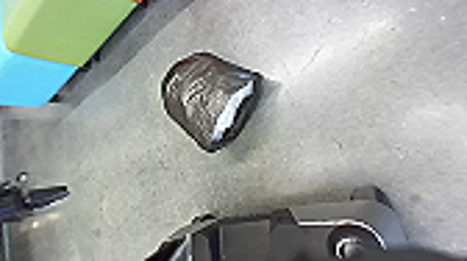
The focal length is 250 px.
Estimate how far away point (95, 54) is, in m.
1.518
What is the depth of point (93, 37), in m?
1.267
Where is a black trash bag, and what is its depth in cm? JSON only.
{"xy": [212, 90], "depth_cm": 78.9}
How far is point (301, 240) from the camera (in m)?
0.521
